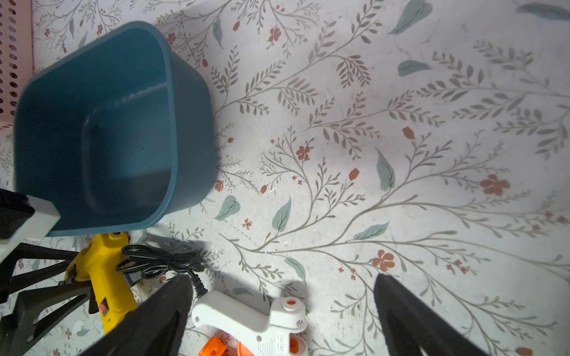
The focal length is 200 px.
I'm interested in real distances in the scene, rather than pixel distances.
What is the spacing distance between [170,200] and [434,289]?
0.213 meters

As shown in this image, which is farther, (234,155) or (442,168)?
(234,155)

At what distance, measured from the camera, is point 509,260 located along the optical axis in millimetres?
137

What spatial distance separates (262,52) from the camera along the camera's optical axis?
203 millimetres

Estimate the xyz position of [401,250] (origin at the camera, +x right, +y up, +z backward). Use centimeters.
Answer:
(9.5, -5.7, -15.8)

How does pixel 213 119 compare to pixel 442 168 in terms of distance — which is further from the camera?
pixel 213 119

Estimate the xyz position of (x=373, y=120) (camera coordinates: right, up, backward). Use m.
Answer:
(0.076, 0.043, -0.167)

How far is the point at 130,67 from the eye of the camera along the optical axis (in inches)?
8.67

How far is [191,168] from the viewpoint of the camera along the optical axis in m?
0.175

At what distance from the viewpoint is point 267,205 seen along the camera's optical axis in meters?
0.197

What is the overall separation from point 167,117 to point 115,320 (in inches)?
8.28

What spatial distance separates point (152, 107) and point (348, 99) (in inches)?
9.27

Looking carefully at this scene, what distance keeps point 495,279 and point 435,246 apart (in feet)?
0.129

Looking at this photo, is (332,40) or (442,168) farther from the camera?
(332,40)

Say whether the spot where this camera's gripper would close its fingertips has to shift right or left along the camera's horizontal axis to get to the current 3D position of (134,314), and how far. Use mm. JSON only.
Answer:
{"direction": "left", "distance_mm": 53}

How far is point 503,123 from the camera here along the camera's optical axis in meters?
0.139

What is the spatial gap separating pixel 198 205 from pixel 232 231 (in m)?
0.050

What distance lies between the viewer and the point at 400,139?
16.0 cm

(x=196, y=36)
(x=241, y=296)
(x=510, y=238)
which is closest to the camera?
(x=510, y=238)

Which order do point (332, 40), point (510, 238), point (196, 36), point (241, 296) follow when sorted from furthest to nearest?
point (196, 36)
point (241, 296)
point (332, 40)
point (510, 238)

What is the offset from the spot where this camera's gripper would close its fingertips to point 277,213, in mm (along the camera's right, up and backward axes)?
(-5, 15, -98)

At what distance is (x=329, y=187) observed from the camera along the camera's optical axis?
0.178m

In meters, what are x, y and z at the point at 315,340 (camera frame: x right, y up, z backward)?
(0.029, -0.140, -0.180)

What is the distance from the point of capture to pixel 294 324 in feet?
0.535

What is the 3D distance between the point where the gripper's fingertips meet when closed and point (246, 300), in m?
0.134

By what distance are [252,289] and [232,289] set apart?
23 mm

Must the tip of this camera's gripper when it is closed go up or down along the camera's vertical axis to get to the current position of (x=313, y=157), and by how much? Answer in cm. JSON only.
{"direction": "up", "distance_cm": 6.5}
